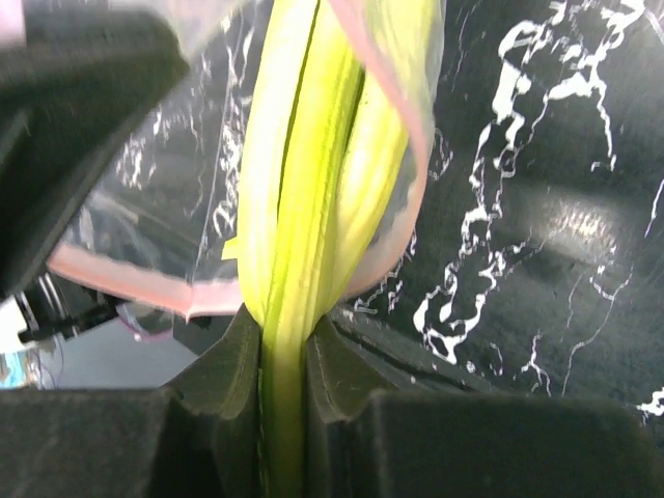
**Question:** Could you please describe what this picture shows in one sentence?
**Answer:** Dark gripper jaws hold a long yellow-green item at the opening of a clear plastic bag with a pink edge, above a black surface with white marble-like veins.

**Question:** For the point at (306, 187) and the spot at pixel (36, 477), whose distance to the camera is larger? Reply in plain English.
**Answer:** When the point at (306, 187) and the spot at pixel (36, 477) are compared by camera distance, the farther is the point at (306, 187).

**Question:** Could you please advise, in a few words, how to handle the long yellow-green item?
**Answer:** Grip it gently to avoid crushing it.

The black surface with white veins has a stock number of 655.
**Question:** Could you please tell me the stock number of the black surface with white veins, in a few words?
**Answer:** Stock number 655

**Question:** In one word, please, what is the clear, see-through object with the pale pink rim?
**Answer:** Bag

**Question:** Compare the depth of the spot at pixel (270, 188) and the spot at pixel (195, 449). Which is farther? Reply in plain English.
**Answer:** In this photo, of the spot at pixel (270, 188) and the spot at pixel (195, 449), the more distant one is the spot at pixel (270, 188).

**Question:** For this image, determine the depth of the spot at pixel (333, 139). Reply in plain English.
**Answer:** Relative to the camera, the spot at pixel (333, 139) sits at a depth of 114 millimeters.

